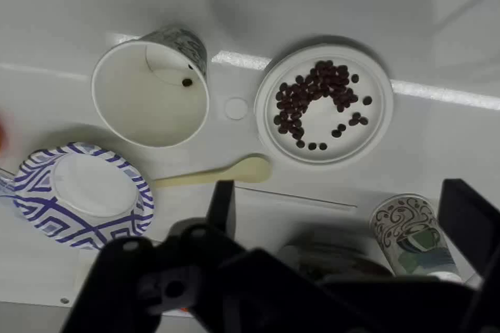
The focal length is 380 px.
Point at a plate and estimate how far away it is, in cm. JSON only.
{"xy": [385, 105], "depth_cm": 41.7}
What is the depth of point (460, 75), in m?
0.41
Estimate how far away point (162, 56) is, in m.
0.38
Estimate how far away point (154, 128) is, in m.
0.33
